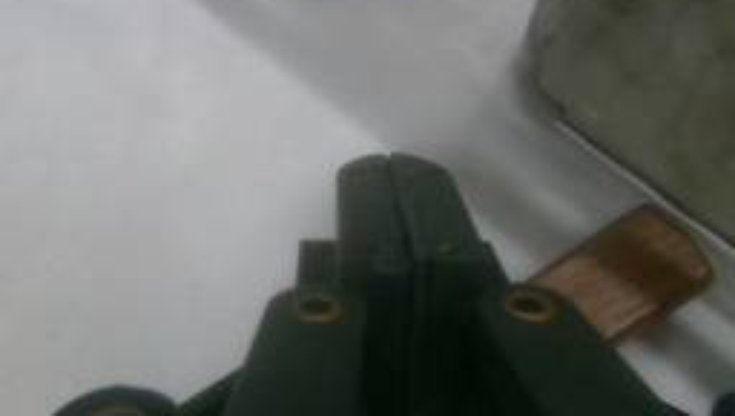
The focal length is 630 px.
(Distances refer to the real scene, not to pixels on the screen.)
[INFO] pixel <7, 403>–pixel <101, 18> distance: 8 centimetres
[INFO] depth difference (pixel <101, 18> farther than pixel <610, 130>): 2 centimetres
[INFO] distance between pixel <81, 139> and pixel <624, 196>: 10 centimetres
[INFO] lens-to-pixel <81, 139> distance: 12 centimetres
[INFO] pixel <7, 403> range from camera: 11 centimetres
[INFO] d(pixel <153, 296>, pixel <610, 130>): 8 centimetres
